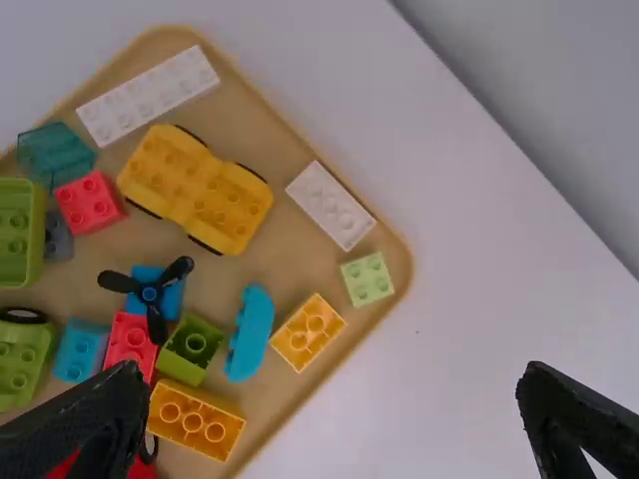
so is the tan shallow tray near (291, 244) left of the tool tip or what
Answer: Yes.
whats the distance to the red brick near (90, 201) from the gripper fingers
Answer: About 23.4 centimeters.
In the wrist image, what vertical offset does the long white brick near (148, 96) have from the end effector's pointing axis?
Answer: 4.6 centimeters up.
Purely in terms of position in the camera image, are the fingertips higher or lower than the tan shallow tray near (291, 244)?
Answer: Lower.
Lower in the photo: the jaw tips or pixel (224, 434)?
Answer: Pixel (224, 434).
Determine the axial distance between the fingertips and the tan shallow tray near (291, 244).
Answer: About 19.2 centimeters.
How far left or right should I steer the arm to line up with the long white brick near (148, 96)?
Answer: 12.8 centimeters left.
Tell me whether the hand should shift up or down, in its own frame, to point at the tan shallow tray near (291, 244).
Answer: Down.
